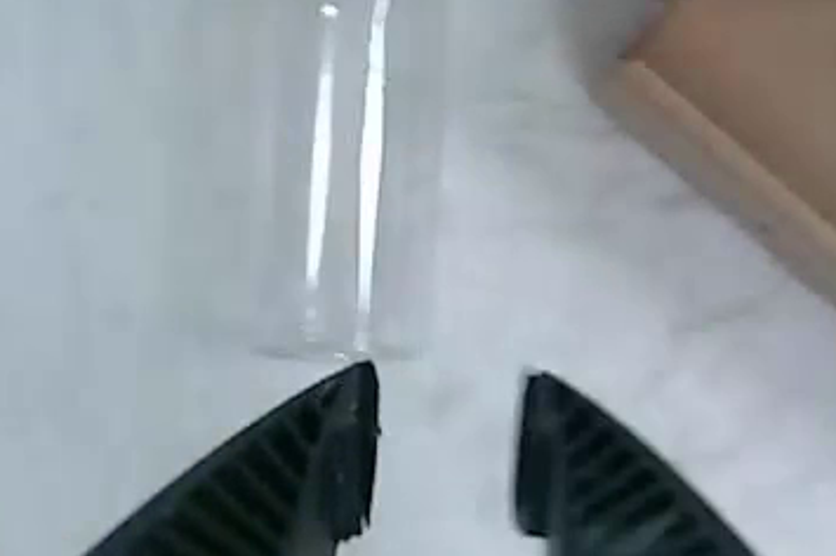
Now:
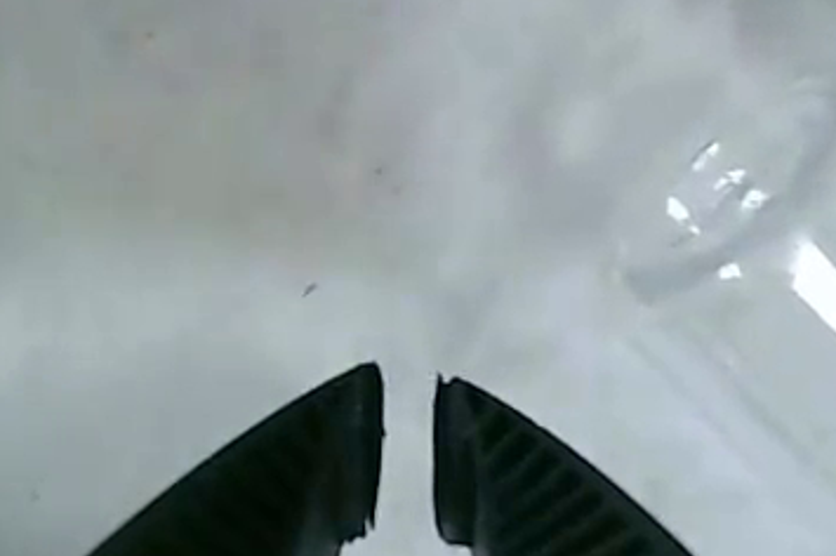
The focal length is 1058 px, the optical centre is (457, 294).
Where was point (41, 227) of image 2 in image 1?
out of view
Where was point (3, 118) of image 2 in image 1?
out of view
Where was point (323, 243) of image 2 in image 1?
out of view
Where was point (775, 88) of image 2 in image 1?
out of view
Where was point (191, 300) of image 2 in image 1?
out of view
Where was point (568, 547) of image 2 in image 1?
on the gripper
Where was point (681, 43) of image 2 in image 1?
out of view
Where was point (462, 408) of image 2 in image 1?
on the gripper
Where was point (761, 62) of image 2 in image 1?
out of view
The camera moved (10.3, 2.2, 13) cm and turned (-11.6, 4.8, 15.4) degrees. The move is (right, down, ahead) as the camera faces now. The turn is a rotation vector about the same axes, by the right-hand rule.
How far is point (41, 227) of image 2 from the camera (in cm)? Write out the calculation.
Match in image 1: out of view, so can't triangulate
Depth by eye ≈ 14.8 cm
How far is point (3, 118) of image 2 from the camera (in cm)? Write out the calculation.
Match in image 1: out of view, so can't triangulate
Depth by eye ≈ 14.5 cm
